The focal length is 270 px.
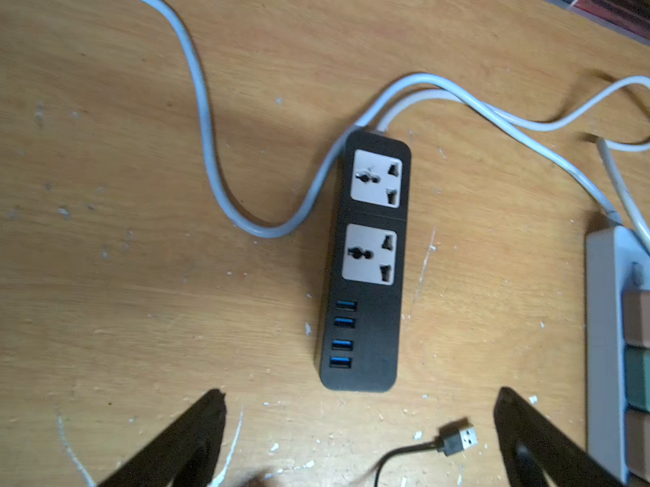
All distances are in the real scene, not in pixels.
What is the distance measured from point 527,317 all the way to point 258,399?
0.722ft

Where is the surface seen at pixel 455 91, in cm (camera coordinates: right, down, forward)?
(11.7, -12.7, 23.4)

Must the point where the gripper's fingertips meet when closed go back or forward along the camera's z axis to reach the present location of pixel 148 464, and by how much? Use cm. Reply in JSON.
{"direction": "back", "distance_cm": 2.7}

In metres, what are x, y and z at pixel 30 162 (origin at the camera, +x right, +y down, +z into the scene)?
(-0.179, -0.046, 0.190)

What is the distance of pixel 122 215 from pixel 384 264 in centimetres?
17.1

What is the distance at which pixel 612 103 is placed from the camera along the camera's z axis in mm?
268

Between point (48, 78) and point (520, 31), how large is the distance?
40.1cm

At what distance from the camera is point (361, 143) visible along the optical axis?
0.187 meters

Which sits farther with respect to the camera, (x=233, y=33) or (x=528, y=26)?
(x=528, y=26)

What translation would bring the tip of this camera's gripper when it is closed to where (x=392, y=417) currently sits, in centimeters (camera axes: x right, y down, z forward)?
(3.8, 6.5, 9.6)

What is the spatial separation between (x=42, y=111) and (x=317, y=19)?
0.203 metres

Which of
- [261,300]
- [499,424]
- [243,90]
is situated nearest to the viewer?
[499,424]

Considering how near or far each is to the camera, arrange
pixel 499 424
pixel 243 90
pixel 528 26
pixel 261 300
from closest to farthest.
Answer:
pixel 499 424
pixel 261 300
pixel 243 90
pixel 528 26

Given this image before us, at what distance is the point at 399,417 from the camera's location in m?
0.191

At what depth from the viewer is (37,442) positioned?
0.167 meters

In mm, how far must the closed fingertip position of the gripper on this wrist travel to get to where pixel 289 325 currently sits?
104

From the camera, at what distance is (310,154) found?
0.215 metres

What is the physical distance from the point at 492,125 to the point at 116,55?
0.302m

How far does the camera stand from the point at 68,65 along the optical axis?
0.202 m

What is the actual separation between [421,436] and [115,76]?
1.043 feet

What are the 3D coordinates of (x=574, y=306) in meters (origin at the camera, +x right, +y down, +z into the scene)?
(0.225, 0.053, 0.222)

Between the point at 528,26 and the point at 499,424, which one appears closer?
the point at 499,424

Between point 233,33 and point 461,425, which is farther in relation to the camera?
point 233,33

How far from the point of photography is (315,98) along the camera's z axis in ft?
0.732

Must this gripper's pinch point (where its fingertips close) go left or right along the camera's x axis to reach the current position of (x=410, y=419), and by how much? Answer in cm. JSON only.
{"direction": "right", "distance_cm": 5.2}

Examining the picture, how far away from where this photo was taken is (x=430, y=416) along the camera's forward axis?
0.633ft

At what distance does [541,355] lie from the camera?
0.692 feet
